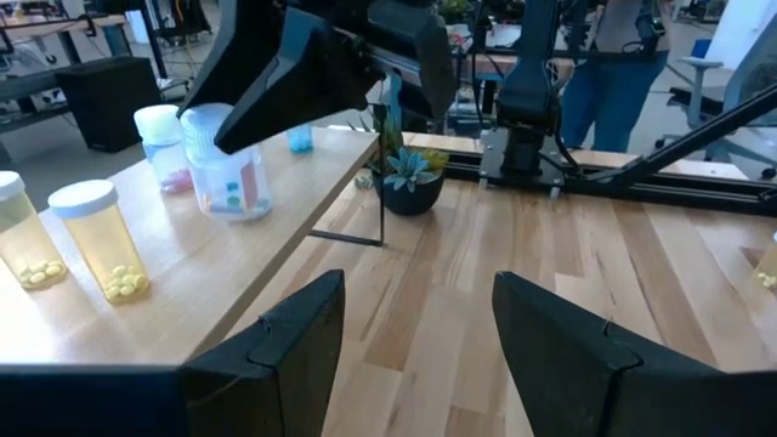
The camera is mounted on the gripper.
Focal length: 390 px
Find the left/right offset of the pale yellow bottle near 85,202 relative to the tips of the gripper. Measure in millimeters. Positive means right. -153
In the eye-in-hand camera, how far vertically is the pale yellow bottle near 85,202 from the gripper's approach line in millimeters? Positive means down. -2
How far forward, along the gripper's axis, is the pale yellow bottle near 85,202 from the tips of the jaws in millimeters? 77
